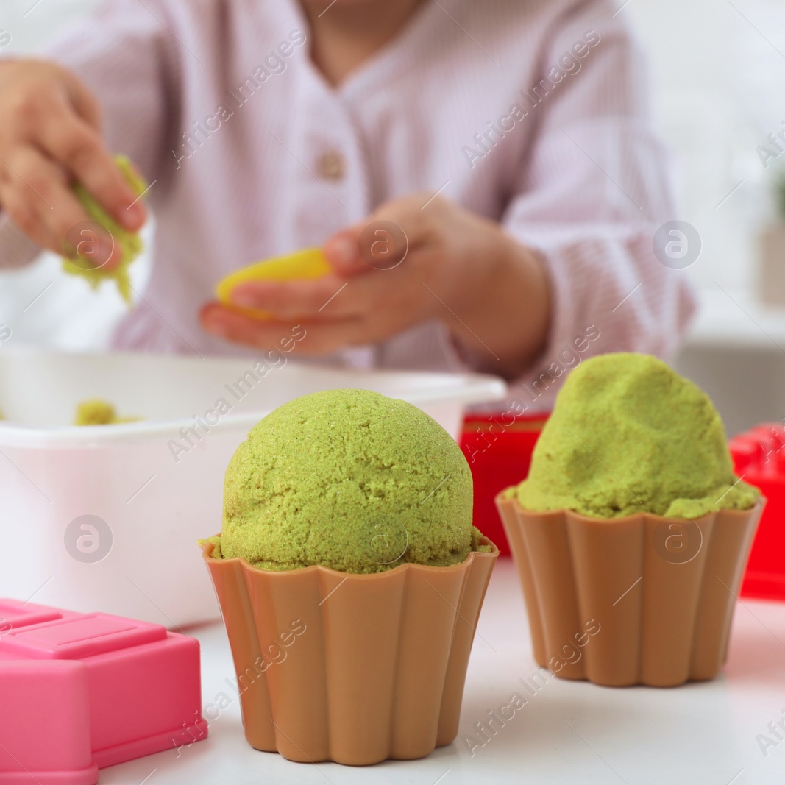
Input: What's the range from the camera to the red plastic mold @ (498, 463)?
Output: roughly 58.7 centimeters
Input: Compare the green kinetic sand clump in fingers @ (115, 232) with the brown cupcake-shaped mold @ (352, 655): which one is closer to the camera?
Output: the brown cupcake-shaped mold
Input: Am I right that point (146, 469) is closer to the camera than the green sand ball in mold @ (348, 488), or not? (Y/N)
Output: N
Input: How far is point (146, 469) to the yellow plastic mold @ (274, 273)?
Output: roughly 13.4 centimeters
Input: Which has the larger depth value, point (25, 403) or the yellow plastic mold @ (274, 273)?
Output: point (25, 403)
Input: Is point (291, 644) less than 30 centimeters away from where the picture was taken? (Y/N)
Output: N
